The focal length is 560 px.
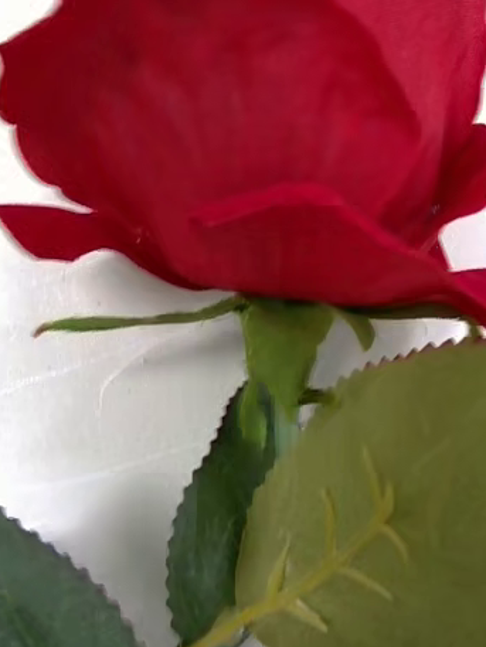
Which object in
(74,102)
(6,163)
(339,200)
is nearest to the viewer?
(339,200)

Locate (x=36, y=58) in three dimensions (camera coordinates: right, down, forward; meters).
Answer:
(-0.030, -0.038, 0.078)

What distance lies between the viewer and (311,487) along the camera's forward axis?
9.4 cm

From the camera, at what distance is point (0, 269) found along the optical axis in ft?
0.408

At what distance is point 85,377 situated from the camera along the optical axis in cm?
12.3

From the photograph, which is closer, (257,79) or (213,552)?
(257,79)

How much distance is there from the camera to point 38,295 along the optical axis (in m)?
0.124

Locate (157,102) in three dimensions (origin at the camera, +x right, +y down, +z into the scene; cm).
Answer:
(-1.2, -3.1, 7.7)

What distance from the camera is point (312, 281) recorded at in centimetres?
8.2

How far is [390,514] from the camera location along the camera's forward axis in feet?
0.265

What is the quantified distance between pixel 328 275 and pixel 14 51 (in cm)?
5.5

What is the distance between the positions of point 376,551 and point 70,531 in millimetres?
66

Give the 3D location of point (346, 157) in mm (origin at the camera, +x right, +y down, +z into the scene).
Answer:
(14, -23, 75)

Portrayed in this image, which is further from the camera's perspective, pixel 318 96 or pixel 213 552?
pixel 213 552

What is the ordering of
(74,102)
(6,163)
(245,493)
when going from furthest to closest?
1. (6,163)
2. (245,493)
3. (74,102)

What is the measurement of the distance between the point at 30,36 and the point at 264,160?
37mm

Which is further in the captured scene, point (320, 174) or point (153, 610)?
point (153, 610)

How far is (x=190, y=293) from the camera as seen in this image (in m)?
0.127

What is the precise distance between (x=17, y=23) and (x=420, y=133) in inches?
4.33

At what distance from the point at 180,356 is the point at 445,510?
0.221ft

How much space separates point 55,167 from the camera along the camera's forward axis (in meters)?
0.092

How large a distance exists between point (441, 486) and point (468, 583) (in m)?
0.014

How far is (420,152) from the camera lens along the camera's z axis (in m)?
0.077
